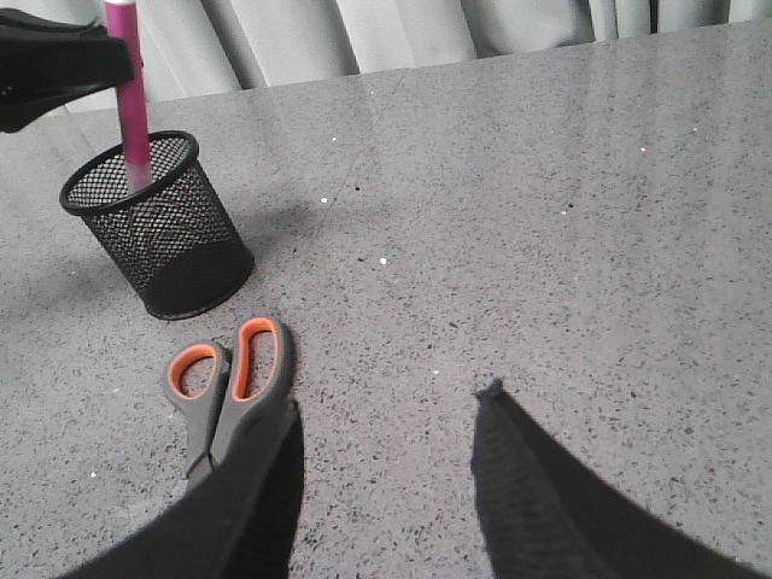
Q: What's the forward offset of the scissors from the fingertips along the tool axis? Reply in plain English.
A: I'd say 0.178 meters.
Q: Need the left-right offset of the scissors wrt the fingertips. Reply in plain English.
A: Roughly 0.088 meters left.
